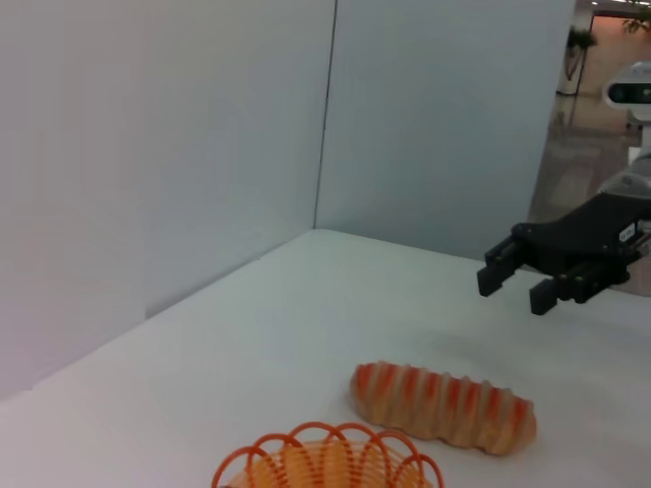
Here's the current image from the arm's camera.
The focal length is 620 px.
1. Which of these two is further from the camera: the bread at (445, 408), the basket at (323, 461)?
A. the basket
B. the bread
B. the bread
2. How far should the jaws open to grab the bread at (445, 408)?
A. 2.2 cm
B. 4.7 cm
B. 4.7 cm
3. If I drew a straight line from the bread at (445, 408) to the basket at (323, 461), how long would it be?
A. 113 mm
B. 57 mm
A. 113 mm
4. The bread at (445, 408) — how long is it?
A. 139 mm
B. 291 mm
A. 139 mm
